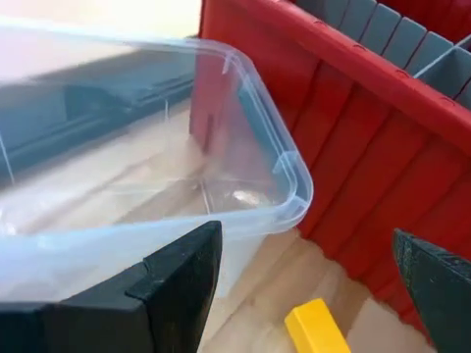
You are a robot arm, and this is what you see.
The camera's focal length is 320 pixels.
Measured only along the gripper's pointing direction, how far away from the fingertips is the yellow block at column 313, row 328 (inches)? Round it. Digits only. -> 4
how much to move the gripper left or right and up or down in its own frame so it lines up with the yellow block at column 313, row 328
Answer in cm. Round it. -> 2 right and 14 down
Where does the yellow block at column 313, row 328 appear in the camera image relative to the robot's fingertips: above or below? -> below
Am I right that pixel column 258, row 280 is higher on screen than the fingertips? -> no
